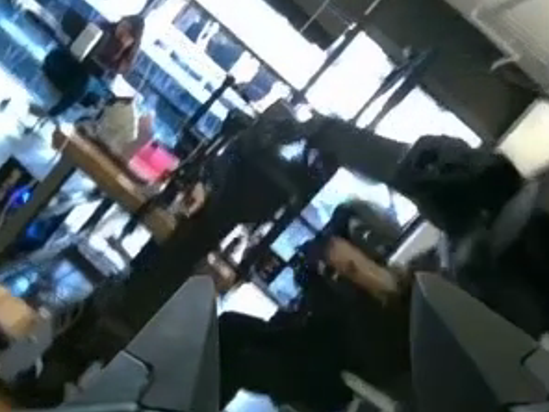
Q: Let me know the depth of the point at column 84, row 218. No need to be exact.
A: Somewhere near 121 inches.
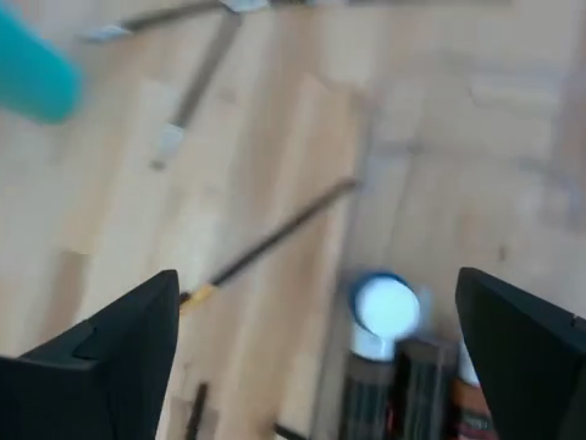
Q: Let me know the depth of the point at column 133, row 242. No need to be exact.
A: Somewhere near 12 inches.
